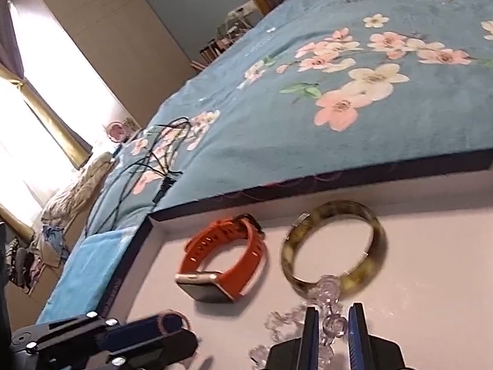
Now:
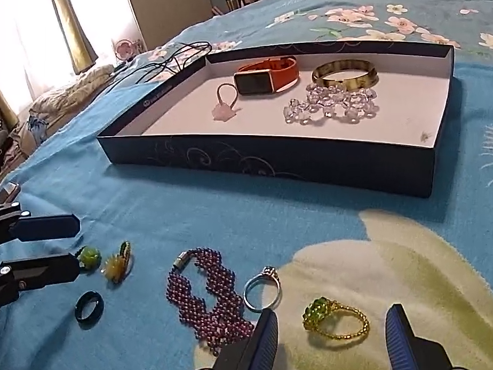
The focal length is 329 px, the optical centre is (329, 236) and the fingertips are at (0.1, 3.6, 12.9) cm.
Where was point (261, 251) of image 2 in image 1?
out of view
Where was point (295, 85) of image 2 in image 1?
[263, 277]
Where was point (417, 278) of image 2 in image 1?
out of view
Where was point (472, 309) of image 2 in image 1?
out of view
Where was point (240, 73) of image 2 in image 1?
[181, 278]
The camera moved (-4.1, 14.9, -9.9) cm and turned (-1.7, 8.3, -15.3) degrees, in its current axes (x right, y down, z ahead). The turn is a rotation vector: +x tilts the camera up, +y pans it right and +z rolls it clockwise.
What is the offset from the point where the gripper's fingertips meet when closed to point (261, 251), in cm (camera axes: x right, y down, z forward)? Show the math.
Same point in image 1: out of view, so can't triangulate
Estimated depth ≈ 16.6 cm
Right of the camera = (x - centre x) · depth / focal length = (261 - 329) · 16.6 / 329 = -3.4 cm
Down from the camera = (y - centre y) · depth / focal length = (251 - 236) · 16.6 / 329 = 0.8 cm
From the fingertips = (right, down, depth) - fingertips = (-3.4, 0.8, 16.6) - (0.1, 3.6, 12.9) = (-3.5, -2.8, 3.7) cm
Would the fingertips close on that exact spot? no
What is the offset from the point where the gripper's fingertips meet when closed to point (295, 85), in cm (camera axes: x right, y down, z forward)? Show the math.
Same point in image 1: (263, 277)
Lens distortion: too large to triangulate
Estimated depth ≈ 29.5 cm
Right of the camera ≈ -3.3 cm
Down from the camera ≈ -14.7 cm
From the fingertips = (right, down, depth) - fingertips = (-3.3, -14.7, 29.5) - (0.1, 3.6, 12.9) = (-3.4, -18.3, 16.6) cm
Would the fingertips close on that exact spot? no
